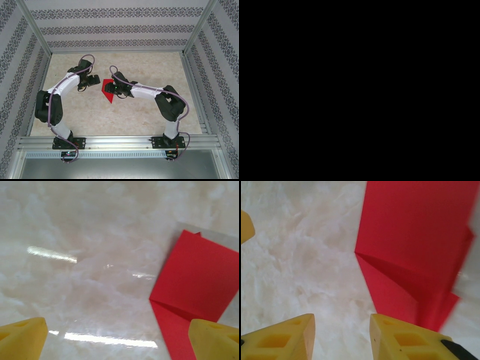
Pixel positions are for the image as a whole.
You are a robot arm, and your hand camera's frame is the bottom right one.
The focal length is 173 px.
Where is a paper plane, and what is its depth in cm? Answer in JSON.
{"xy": [411, 228], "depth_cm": 14.5}
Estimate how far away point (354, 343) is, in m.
0.177
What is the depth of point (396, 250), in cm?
15.3
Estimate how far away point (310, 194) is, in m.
0.220
